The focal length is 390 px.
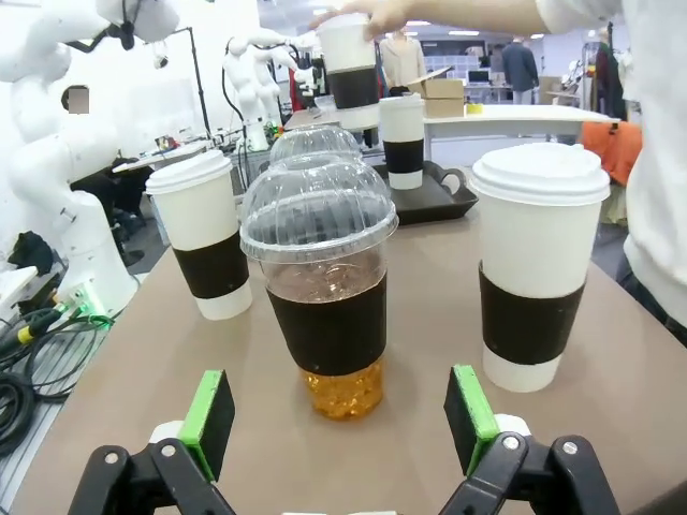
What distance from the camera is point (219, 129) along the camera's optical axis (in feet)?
8.12

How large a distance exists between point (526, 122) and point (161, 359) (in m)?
1.89

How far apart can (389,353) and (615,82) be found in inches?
175.23

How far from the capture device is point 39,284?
0.78 m

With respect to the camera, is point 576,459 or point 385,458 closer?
point 576,459

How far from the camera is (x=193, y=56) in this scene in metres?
2.16

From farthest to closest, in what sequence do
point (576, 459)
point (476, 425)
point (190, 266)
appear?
point (190, 266), point (476, 425), point (576, 459)

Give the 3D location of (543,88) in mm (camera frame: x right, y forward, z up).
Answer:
(3284, 5338, 2956)

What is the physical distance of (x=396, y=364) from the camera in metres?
0.31

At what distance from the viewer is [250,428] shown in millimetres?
267

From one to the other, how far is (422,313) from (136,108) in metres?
2.26

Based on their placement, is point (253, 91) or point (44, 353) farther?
point (253, 91)

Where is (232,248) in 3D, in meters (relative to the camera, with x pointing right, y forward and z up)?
(-0.112, 0.378, 0.020)

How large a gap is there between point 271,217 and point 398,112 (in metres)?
0.51

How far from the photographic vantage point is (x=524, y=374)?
9.90 inches

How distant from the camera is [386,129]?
2.147 feet

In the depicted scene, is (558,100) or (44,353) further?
(558,100)

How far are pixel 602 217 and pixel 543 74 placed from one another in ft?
14.62

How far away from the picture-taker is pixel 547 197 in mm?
181

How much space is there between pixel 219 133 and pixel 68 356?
2.20 meters

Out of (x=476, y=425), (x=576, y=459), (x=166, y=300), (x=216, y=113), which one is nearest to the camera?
(x=576, y=459)

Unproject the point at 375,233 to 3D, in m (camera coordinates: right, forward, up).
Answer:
(0.015, 0.193, 0.017)

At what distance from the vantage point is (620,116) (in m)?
3.19
